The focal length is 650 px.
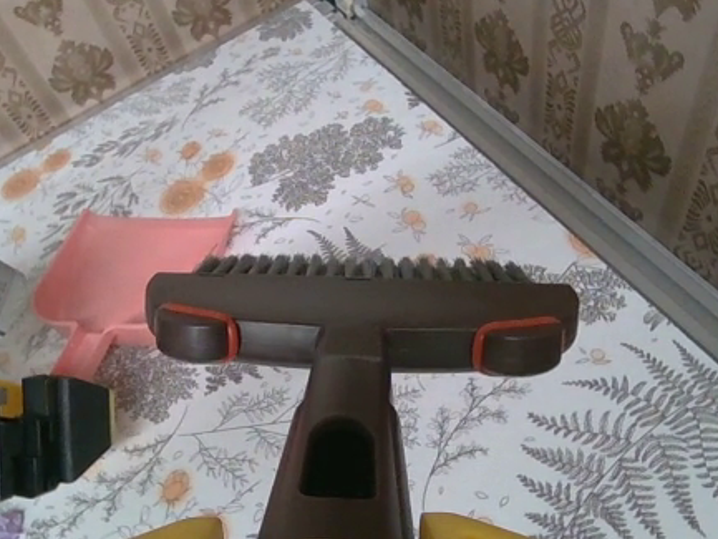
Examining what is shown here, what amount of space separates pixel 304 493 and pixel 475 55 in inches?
21.39

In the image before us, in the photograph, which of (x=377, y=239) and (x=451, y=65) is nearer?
(x=377, y=239)

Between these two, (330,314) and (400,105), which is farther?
(400,105)

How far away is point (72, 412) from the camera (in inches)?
13.68

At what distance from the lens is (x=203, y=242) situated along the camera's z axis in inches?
19.85

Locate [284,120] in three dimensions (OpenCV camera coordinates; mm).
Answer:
(-66, -131, 572)

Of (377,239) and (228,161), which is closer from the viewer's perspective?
(377,239)

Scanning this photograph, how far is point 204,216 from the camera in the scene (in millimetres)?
522

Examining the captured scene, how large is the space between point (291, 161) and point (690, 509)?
371mm

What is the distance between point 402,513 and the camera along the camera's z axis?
89 millimetres

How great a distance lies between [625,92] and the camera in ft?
1.41

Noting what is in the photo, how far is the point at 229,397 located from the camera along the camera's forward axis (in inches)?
16.61

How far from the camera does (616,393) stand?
0.38m

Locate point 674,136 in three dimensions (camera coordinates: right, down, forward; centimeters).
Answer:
(19.1, -8.1, 41.4)

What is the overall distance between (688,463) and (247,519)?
0.24 m

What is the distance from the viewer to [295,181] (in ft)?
1.73

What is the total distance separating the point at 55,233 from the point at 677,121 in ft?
1.57
